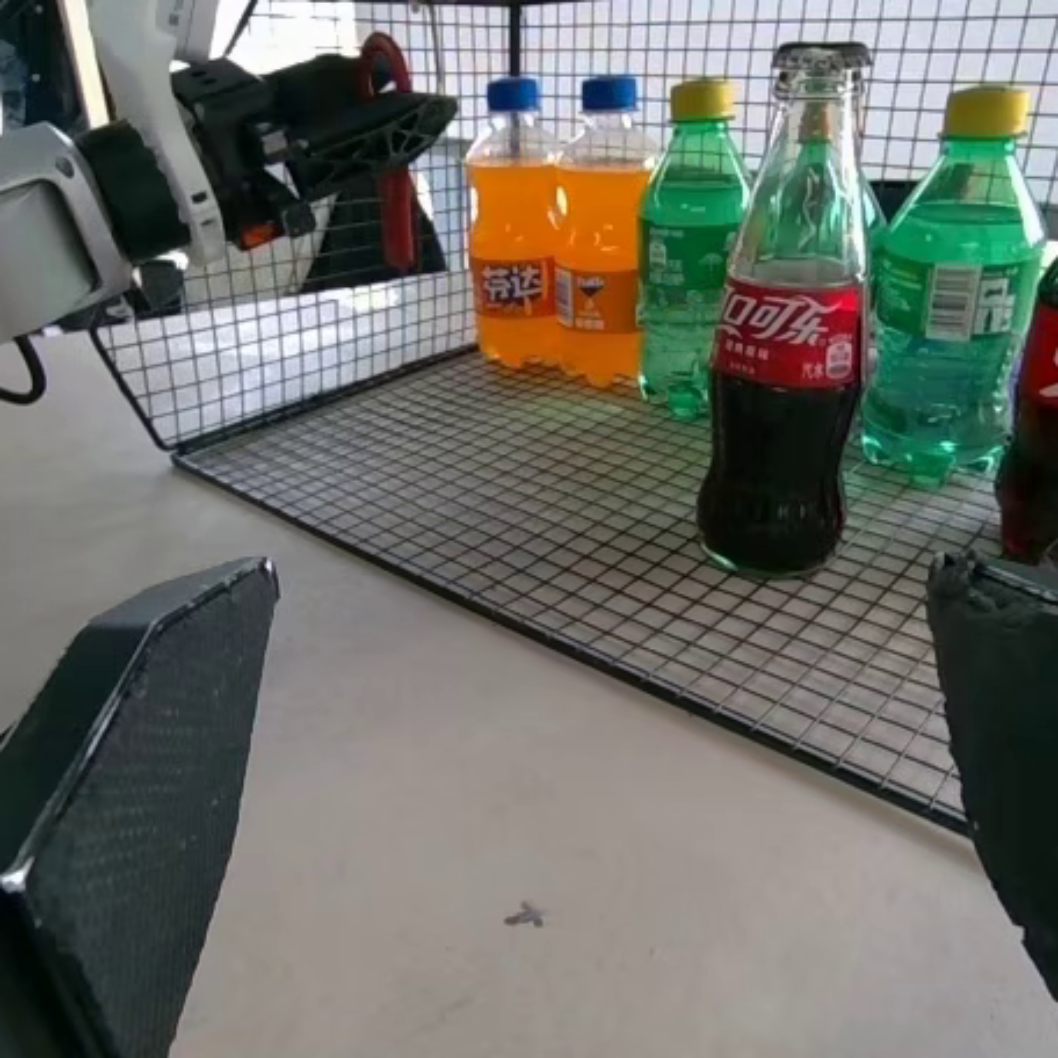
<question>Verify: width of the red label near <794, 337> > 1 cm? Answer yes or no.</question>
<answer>yes</answer>
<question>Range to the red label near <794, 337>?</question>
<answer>approx. 31.0 cm</answer>
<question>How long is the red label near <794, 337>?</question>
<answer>approx. 4.9 cm</answer>
